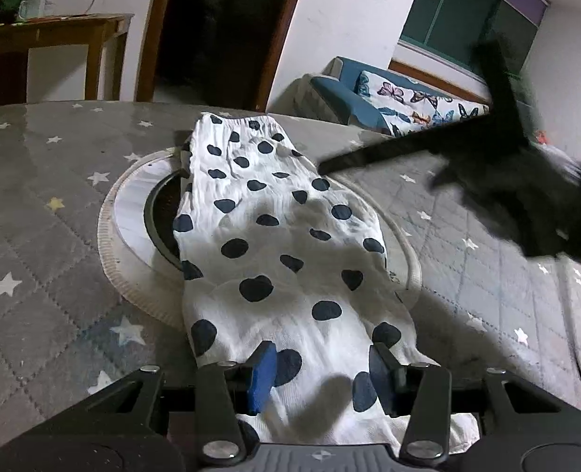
Operator: Tell me the distance from the viewpoint to the blue sofa seen at x=353, y=104.
Robot: around 5.2 ft
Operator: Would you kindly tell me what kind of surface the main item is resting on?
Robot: It is resting on a grey surface patterned with pale stars.
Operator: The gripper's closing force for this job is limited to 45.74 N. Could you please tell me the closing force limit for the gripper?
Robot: The closing force limit is 45.74 N.
Operator: Does the spot at x=279, y=19 or the grey star-patterned table seen at x=39, y=226 sit farther from the camera?
Robot: the spot at x=279, y=19
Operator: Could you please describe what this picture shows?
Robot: A white cloth with black spots lies draped over a grey star-patterned surface, with black gripper fingers at the bottom edge, a blurry black device on the right, and a blue sofa and a wooden piece of furniture in the background.
